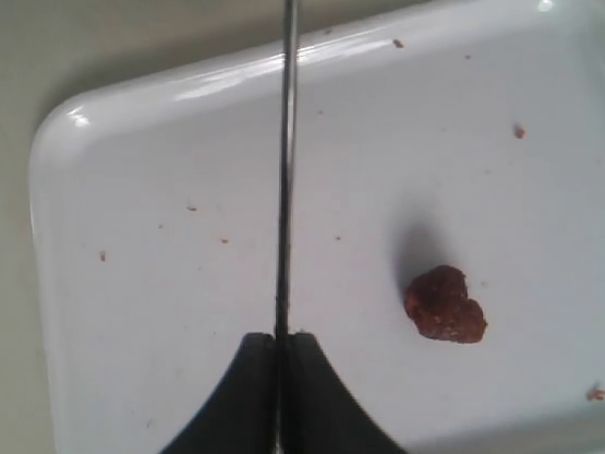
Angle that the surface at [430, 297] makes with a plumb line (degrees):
65
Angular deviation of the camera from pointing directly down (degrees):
13
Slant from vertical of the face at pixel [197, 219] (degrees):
90
